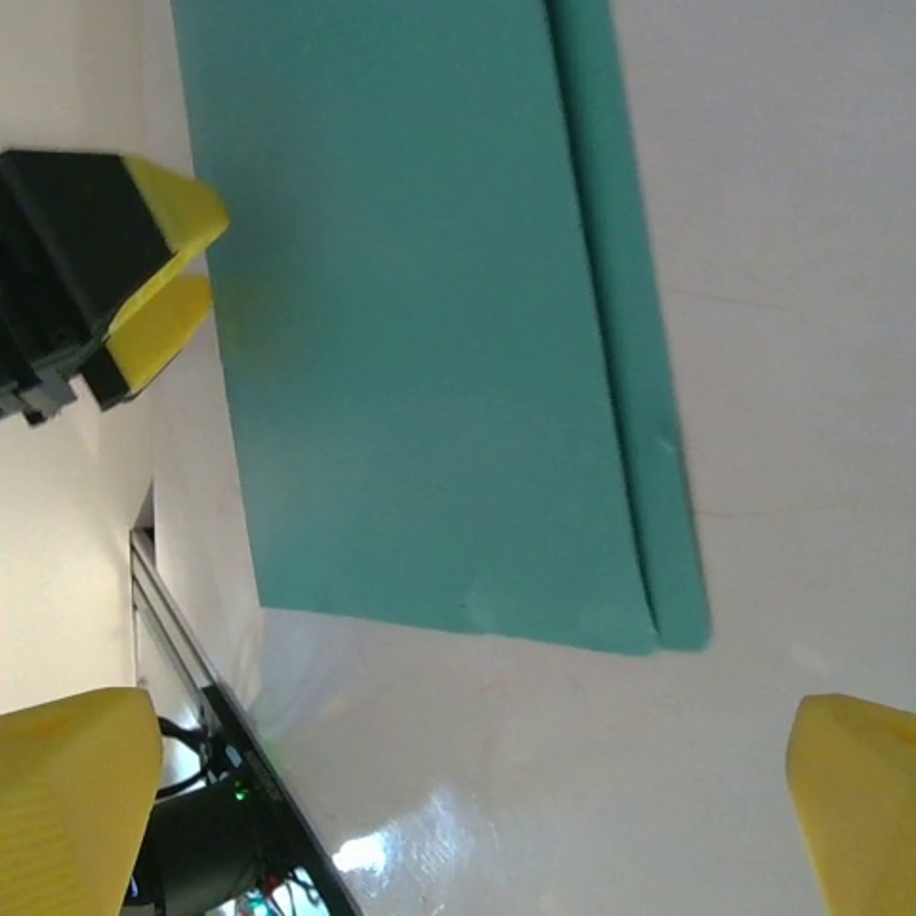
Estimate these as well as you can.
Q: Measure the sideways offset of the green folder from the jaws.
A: Left 0.010 metres.
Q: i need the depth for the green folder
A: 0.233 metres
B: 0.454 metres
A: A
